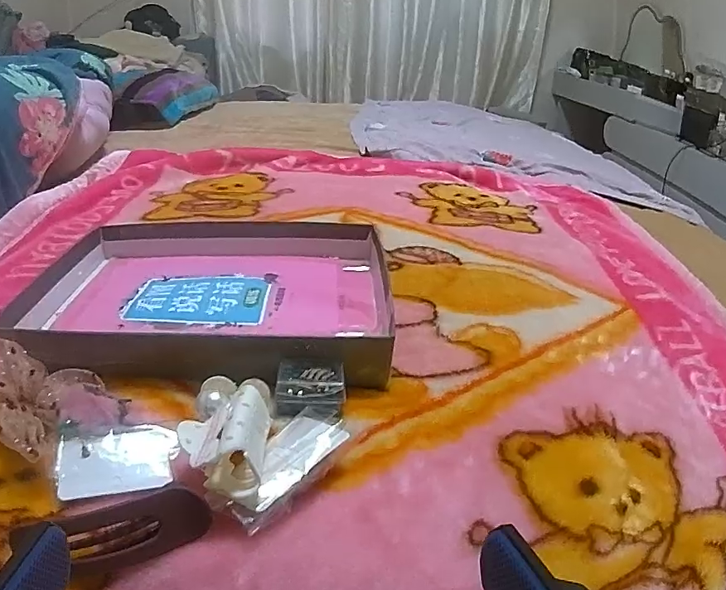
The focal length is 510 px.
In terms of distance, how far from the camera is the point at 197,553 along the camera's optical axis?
8.27 inches

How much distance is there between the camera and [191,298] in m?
0.431

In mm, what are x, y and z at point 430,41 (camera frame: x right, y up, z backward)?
(438, 1480, -2682)

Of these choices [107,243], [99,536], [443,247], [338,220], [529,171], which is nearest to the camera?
[99,536]

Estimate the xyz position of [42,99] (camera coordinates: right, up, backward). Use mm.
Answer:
(-478, 335, -646)

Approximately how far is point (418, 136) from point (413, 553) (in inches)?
42.07

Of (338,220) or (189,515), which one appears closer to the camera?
(189,515)

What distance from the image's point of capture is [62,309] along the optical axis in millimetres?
414

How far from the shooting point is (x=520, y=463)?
0.946 ft

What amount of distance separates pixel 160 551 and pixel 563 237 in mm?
635

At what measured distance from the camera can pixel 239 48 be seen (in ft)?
8.673

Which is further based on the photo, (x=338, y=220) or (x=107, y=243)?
(x=338, y=220)

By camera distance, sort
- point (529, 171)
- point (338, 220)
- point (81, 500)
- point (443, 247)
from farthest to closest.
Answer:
point (529, 171) → point (338, 220) → point (443, 247) → point (81, 500)

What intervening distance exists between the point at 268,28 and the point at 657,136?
207.6cm

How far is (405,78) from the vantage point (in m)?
2.777

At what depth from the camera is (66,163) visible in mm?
834

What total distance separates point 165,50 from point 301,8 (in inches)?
31.97

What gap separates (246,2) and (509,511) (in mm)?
2975

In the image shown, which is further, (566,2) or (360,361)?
(566,2)

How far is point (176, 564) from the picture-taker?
0.204 metres

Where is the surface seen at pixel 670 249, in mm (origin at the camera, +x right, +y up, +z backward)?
(503, 95, -719)

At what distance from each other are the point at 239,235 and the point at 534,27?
2.901 meters

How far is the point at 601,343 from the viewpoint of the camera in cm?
43.7
